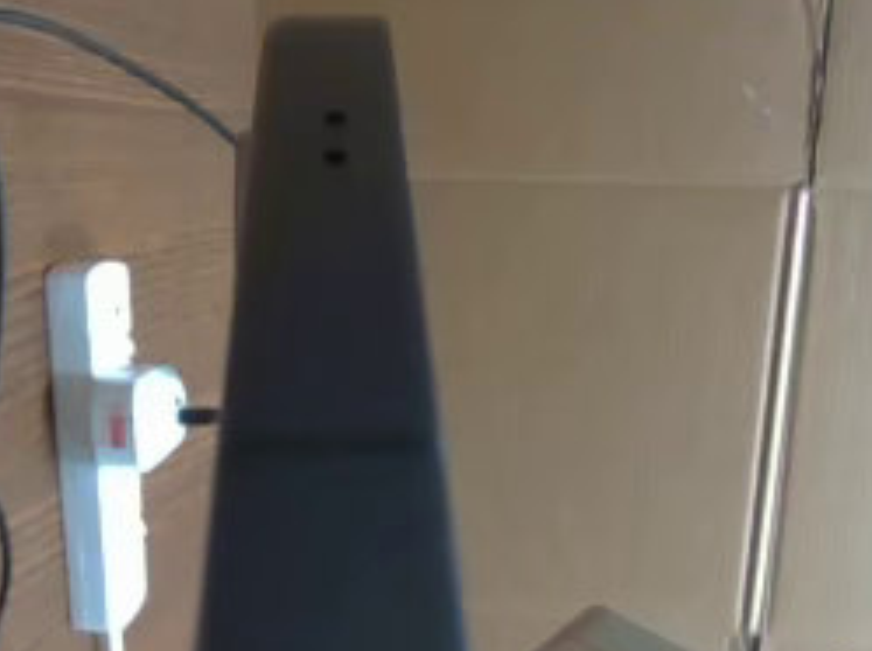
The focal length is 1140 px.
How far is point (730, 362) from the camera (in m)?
0.93
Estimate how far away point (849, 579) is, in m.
0.96
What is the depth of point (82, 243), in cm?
63.1
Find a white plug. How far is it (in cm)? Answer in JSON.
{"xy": [120, 400], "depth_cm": 59.2}
